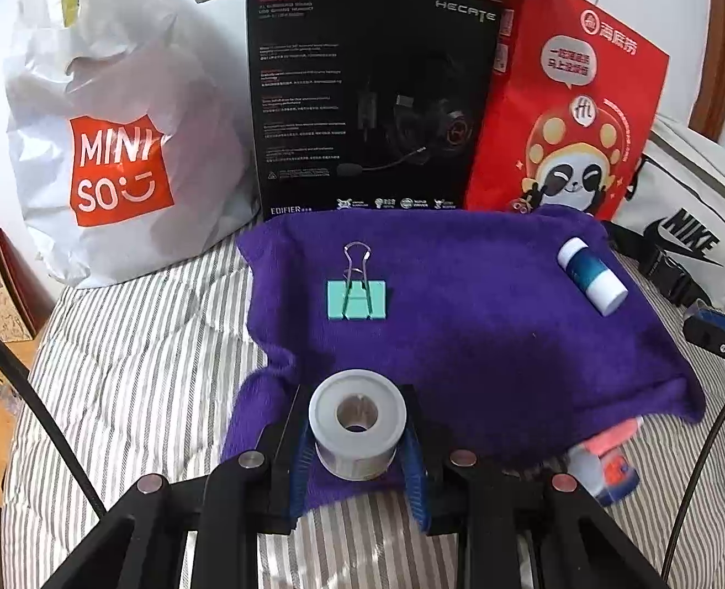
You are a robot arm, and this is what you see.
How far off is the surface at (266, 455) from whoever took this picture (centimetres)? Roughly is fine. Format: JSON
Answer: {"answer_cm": 8}
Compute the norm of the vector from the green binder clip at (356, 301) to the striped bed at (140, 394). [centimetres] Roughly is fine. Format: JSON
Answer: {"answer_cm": 17}
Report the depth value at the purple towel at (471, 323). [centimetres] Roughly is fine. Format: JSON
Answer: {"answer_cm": 25}
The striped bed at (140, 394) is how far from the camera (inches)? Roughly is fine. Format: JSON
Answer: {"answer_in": 8}
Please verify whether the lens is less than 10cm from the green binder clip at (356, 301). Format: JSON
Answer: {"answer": false}
